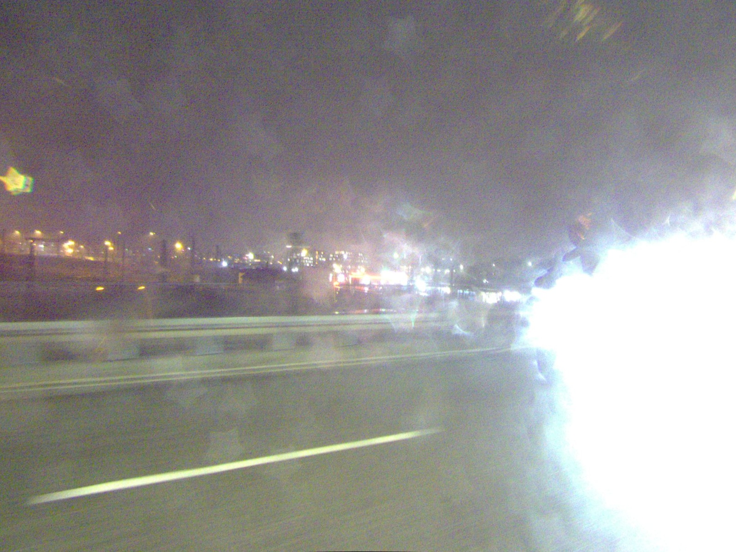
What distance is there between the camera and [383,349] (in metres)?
8.62

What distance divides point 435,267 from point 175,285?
94.2 ft

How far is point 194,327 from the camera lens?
7477 mm

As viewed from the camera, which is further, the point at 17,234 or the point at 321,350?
the point at 17,234

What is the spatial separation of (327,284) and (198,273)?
3238 millimetres

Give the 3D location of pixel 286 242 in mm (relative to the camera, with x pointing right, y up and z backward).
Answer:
(-3975, 1567, -22219)

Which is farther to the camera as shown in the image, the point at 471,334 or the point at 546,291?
the point at 546,291

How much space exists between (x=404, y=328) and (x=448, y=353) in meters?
2.19

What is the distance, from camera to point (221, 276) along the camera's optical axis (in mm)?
10486

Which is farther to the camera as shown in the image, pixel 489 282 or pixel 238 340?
pixel 489 282

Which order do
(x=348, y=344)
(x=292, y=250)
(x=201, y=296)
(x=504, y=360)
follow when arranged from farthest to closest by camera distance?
(x=292, y=250), (x=201, y=296), (x=348, y=344), (x=504, y=360)

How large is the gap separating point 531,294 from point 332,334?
9.17 metres

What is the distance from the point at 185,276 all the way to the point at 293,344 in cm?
345

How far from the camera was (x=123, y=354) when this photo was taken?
7189 millimetres

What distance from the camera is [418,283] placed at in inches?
520

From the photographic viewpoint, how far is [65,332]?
666cm

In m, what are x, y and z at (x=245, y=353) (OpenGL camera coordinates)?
(-2.10, -1.29, -7.79)

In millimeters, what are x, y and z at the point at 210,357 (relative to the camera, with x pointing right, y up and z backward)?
(-2608, -1291, -7489)

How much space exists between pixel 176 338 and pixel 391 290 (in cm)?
614

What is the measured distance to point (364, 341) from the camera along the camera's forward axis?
9.09 m

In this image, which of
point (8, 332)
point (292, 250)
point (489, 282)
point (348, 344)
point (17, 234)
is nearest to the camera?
point (8, 332)

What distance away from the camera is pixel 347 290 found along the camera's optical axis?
39.9 feet

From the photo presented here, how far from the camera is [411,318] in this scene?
31.2 feet
